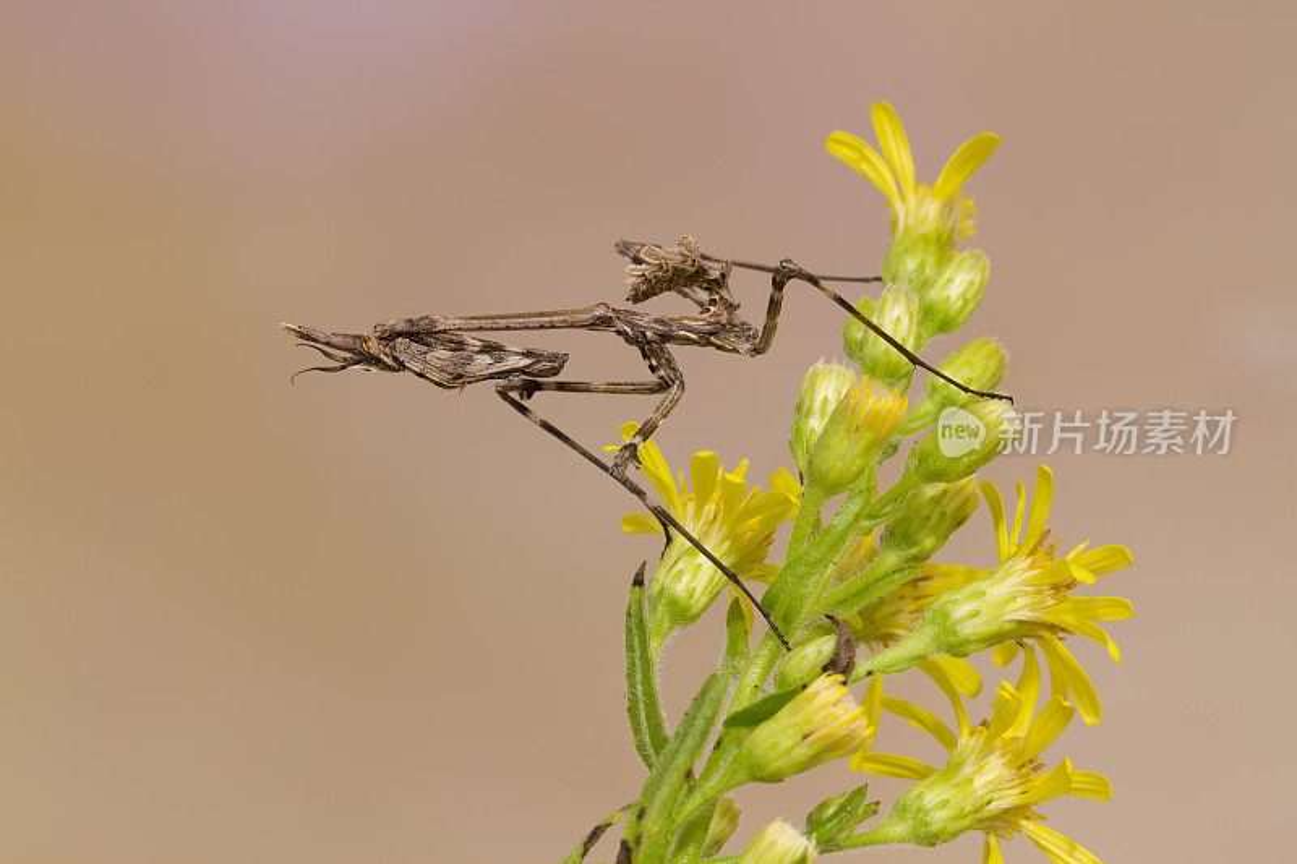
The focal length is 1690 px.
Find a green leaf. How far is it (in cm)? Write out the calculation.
Pixel: (642, 680)
Edges: (639, 566), (649, 767)
Span in pixels = √((649 − 639)² + (767 − 566)²) = 201 px
Actual span ≈ 1.2 cm
Distance = focal length × actual span / span in pixels = 1690 × 1.2 / 201 = 10.1 cm
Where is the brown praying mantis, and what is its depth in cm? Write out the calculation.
Pixel: (637, 328)
Edges: (294, 334), (1007, 399)
Span in pixels = √((1007 − 294)² + (399 − 334)²) = 716 px
Actual span ≈ 5.2 cm
Distance = focal length × actual span / span in pixels = 1690 × 5.2 / 716 = 12.3 cm
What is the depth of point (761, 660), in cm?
10.5
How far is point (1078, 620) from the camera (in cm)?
10.9
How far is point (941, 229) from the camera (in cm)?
12.2
